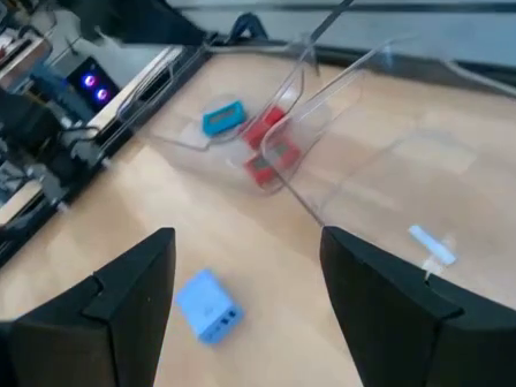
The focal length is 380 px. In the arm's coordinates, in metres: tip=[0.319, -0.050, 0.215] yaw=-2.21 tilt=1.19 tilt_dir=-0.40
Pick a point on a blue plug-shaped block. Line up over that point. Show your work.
Blue plug-shaped block: pixel (212, 312)
Where the gripper would land: below the image
Offset right in the image ≈ -0.140 m
Offset up in the image ≈ 0.091 m
Image right, in the arm's axes = (cos(yaw), sin(yaw)) = (cos(-2.21), sin(-2.21)) = (-0.597, -0.803)
Image up, in the arm's axes = (-sin(yaw), cos(yaw)) = (0.803, -0.597)
Move = offset right · image right + offset up · image up = -0.140 · (-0.597, -0.803) + 0.091 · (0.803, -0.597) = (0.157, 0.058) m
Goal = tip + move = (0.319, -0.050) + (0.157, 0.058) = (0.476, 0.008) m
Length of the move = √(0.157² + 0.058²) = 0.167 m
Lined up to begin with (within 0.02 m)? 0.167 ≥ 0.02, so no
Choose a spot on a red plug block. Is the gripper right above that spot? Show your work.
Red plug block: pixel (273, 114)
Where the gripper would land: below the image
Offset right in the image ≈ -0.050 m
Offset up in the image ≈ 0.342 m
Image right, in the arm's axes = (cos(yaw), sin(yaw)) = (cos(-2.21), sin(-2.21)) = (-0.597, -0.803)
Image up, in the arm's axes = (-sin(yaw), cos(yaw)) = (0.803, -0.597)
Move = offset right · image right + offset up · image up = -0.050 · (-0.597, -0.803) + 0.342 · (0.803, -0.597) = (0.304, -0.164) m
Goal = tip + move = (0.319, -0.050) + (0.304, -0.164) = (0.623, -0.214) m
Length of the move = √(0.304² + (-0.164)²) = 0.345 m
Lined up (within 0.02 m)? 0.345 ≥ 0.02, so no
